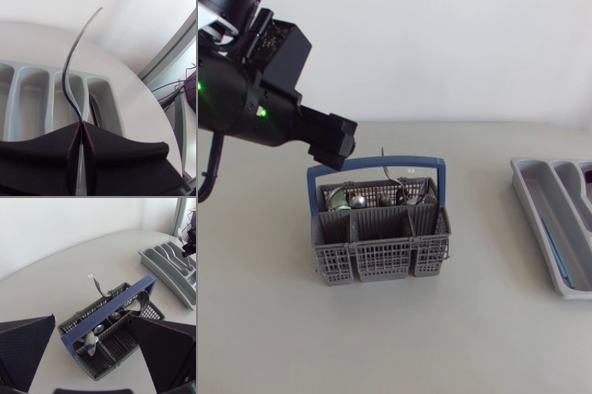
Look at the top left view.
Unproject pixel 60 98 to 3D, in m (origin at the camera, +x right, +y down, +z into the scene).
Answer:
(-0.080, 0.001, 0.256)

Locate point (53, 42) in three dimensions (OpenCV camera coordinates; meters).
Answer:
(-0.142, -0.181, 0.358)

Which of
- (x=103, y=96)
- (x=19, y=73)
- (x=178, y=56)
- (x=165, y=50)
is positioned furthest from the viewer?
(x=165, y=50)

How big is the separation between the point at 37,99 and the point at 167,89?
102.3cm

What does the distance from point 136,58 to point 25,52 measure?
62.6 centimetres

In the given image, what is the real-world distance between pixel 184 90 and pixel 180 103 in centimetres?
13.0

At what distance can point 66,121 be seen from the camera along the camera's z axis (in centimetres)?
23.4

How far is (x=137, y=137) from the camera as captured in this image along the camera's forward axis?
12.15 inches

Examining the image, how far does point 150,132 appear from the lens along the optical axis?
344 millimetres

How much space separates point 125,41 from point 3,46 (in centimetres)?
55.0

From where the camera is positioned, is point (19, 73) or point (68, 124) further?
point (68, 124)

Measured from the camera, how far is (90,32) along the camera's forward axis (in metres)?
0.50

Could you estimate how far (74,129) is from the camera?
0.08m

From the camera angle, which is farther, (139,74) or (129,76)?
(139,74)

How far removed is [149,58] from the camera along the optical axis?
0.74 m

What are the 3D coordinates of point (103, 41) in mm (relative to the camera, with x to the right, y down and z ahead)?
(30, -275, 558)

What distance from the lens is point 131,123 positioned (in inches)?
12.80

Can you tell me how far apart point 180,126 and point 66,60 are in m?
0.66

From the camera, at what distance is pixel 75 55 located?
37.2 centimetres

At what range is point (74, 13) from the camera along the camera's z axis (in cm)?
40.1

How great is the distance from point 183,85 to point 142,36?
1.727ft

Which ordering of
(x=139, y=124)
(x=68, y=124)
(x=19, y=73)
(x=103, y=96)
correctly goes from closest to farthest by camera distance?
(x=19, y=73) < (x=68, y=124) < (x=103, y=96) < (x=139, y=124)

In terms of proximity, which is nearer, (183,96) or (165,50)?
(165,50)
